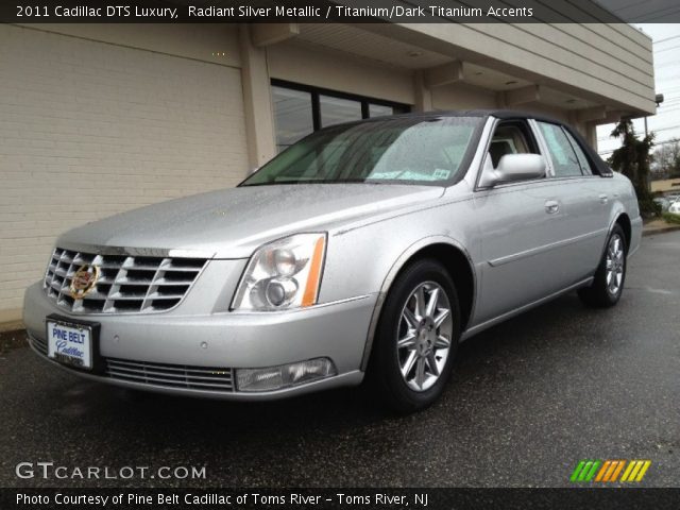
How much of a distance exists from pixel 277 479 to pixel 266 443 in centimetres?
30

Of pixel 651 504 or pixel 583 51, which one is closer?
pixel 651 504

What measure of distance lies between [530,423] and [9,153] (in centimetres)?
532

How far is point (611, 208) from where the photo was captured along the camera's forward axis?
4.51m

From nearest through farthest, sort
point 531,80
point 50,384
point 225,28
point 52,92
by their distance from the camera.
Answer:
point 50,384 < point 52,92 < point 225,28 < point 531,80

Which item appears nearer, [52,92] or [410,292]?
[410,292]

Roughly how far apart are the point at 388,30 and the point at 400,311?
6518 millimetres

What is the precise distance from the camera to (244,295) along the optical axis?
2088 mm

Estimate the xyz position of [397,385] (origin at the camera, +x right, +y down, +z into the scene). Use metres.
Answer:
(0.25, 0.57, 2.47)

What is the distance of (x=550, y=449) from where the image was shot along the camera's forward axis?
228cm

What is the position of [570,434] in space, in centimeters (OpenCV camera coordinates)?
(98, 76, 242)

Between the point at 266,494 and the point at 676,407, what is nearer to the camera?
the point at 266,494

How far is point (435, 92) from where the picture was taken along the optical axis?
11.4m

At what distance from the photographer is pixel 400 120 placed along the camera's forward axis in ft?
11.9

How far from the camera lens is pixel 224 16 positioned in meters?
7.09

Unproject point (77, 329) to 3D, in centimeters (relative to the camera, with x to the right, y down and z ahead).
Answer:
(-105, 30, 226)

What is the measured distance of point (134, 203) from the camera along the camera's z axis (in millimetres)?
6469

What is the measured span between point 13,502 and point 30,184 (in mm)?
4370

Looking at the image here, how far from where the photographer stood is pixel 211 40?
727cm

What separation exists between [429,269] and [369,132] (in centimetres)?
136

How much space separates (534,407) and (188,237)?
179cm

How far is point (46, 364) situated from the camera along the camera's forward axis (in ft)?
12.6

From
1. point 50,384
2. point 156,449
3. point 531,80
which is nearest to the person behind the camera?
point 156,449
